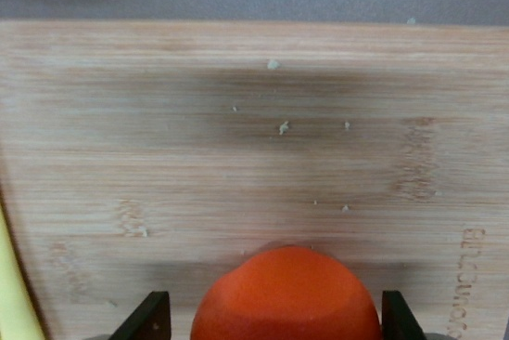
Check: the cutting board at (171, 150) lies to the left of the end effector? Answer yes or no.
Yes.
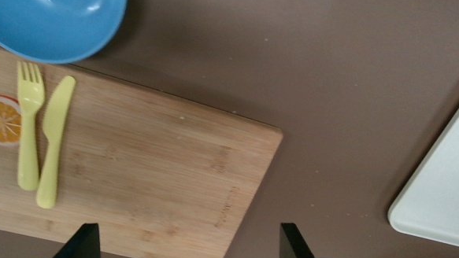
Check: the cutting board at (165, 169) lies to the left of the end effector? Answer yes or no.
Yes.
